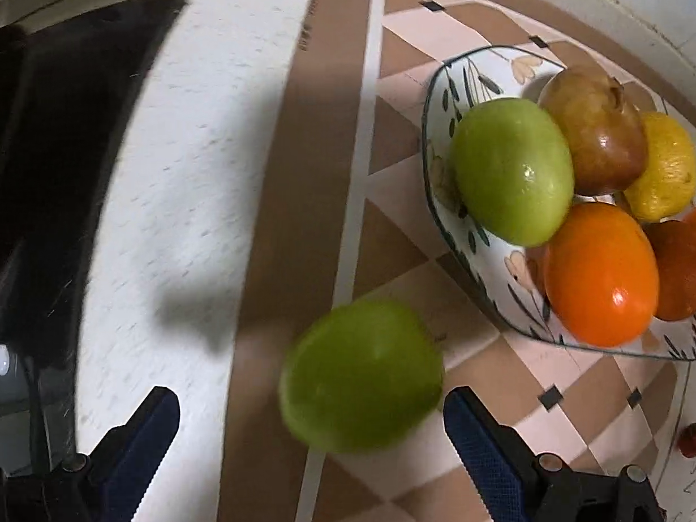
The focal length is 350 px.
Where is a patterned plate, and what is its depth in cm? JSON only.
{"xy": [481, 76], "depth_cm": 14.0}
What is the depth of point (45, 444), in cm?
15.2
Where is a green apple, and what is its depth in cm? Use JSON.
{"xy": [362, 377], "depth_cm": 10.3}
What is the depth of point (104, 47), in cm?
16.9
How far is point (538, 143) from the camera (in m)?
0.10
